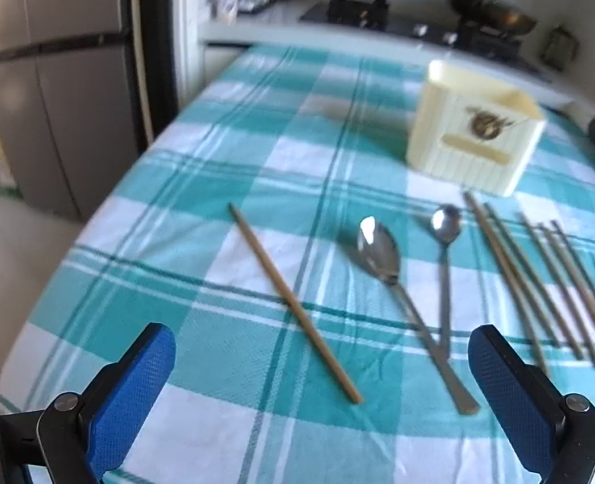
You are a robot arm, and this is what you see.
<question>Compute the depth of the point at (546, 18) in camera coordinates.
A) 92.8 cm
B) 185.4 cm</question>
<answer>A</answer>
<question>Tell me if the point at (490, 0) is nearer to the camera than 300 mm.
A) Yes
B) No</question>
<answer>B</answer>
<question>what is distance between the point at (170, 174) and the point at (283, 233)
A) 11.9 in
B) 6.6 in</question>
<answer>B</answer>
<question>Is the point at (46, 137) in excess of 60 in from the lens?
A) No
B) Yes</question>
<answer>A</answer>
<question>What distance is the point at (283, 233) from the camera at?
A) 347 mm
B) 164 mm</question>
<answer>A</answer>
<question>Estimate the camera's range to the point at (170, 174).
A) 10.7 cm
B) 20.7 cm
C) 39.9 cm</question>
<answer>C</answer>
